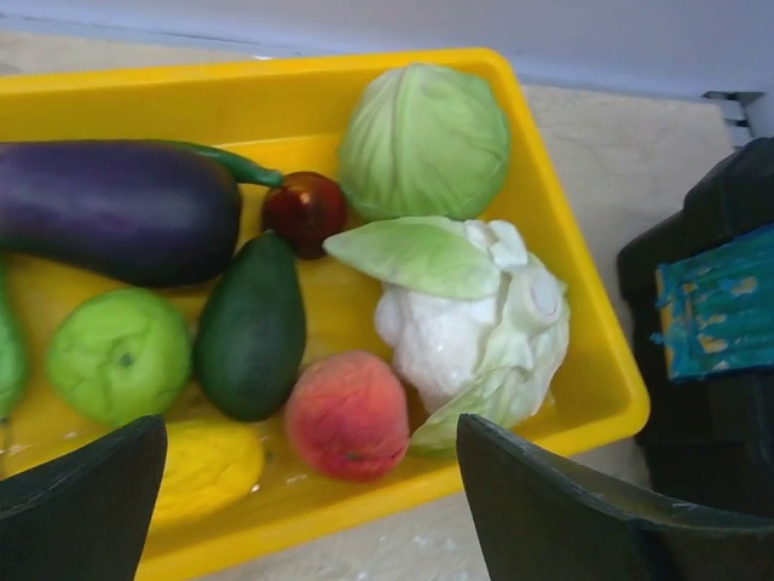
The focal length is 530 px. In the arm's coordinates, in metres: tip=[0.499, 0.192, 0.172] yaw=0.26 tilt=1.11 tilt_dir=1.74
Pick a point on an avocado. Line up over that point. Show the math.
Avocado: at (249, 341)
Where the gripper would land: (264, 456)
Error right in the image ≈ -0.010 m
Error up in the image ≈ 0.051 m
Image right, in the arm's axes = (cos(yaw), sin(yaw)) = (cos(0.26), sin(0.26)) = (0.966, 0.257)
Image up, in the arm's axes = (-sin(yaw), cos(yaw)) = (-0.257, 0.966)
Move = error right * image right + error up * image up = -0.010 * (0.966, 0.257) + 0.051 * (-0.257, 0.966) = (-0.023, 0.047) m
Goal = tip + move = (0.499, 0.192) + (-0.023, 0.047) = (0.476, 0.239) m
Length of the move = sqrt((-0.023)^2 + 0.047^2) = 0.052 m
Lined up before moving (within 0.02 m)? 0.052 >= 0.02, so no
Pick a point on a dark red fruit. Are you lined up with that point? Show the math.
Dark red fruit: at (302, 206)
Where the gripper would land: (264, 456)
Error right in the image ≈ 0.016 m
Error up in the image ≈ 0.131 m
Image right, in the arm's axes = (cos(yaw), sin(yaw)) = (cos(0.26), sin(0.26)) = (0.966, 0.257)
Image up, in the arm's axes = (-sin(yaw), cos(yaw)) = (-0.257, 0.966)
Move = error right * image right + error up * image up = 0.016 * (0.966, 0.257) + 0.131 * (-0.257, 0.966) = (-0.018, 0.131) m
Goal = tip + move = (0.499, 0.192) + (-0.018, 0.131) = (0.481, 0.323) m
Length of the move = sqrt((-0.018)^2 + 0.131^2) = 0.132 m
Lined up (within 0.02 m)? 0.132 >= 0.02, so no
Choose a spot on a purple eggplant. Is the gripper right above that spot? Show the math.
Purple eggplant: at (117, 206)
Where the gripper would land: (264, 456)
Error right in the image ≈ -0.074 m
Error up in the image ≈ 0.106 m
Image right, in the arm's axes = (cos(yaw), sin(yaw)) = (cos(0.26), sin(0.26)) = (0.966, 0.257)
Image up, in the arm's axes = (-sin(yaw), cos(yaw)) = (-0.257, 0.966)
Move = error right * image right + error up * image up = -0.074 * (0.966, 0.257) + 0.106 * (-0.257, 0.966) = (-0.099, 0.083) m
Goal = tip + move = (0.499, 0.192) + (-0.099, 0.083) = (0.400, 0.275) m
Length of the move = sqrt((-0.099)^2 + 0.083^2) = 0.129 m
Lined up (within 0.02 m)? 0.129 >= 0.02, so no
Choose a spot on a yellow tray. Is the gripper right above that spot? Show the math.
Yellow tray: at (267, 109)
Where the gripper would land: (264, 456)
Error right in the image ≈ -0.004 m
Error up in the image ≈ 0.206 m
Image right, in the arm's axes = (cos(yaw), sin(yaw)) = (cos(0.26), sin(0.26)) = (0.966, 0.257)
Image up, in the arm's axes = (-sin(yaw), cos(yaw)) = (-0.257, 0.966)
Move = error right * image right + error up * image up = -0.004 * (0.966, 0.257) + 0.206 * (-0.257, 0.966) = (-0.057, 0.198) m
Goal = tip + move = (0.499, 0.192) + (-0.057, 0.198) = (0.442, 0.390) m
Length of the move = sqrt((-0.057)^2 + 0.198^2) = 0.206 m
Lined up (within 0.02 m)? 0.206 >= 0.02, so no
